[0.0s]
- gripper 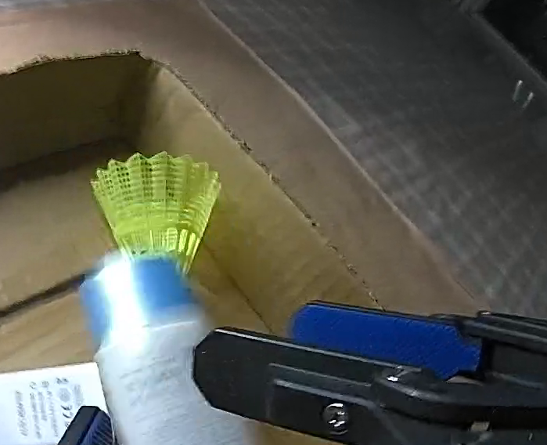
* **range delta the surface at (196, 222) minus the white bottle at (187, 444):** 70 millimeters
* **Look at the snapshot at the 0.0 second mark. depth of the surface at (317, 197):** 346 millimeters
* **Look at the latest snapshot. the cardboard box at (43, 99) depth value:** 222 millimeters
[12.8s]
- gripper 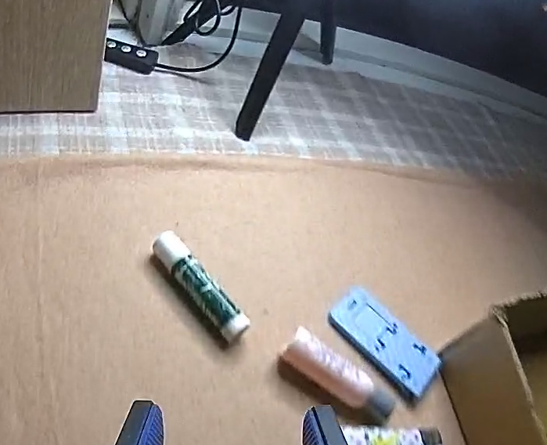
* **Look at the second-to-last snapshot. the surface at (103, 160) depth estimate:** 266 millimeters
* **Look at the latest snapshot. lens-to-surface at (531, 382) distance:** 311 millimeters
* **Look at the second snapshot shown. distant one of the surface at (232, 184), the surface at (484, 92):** The surface at (484, 92)
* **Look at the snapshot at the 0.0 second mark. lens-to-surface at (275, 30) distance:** 506 millimeters
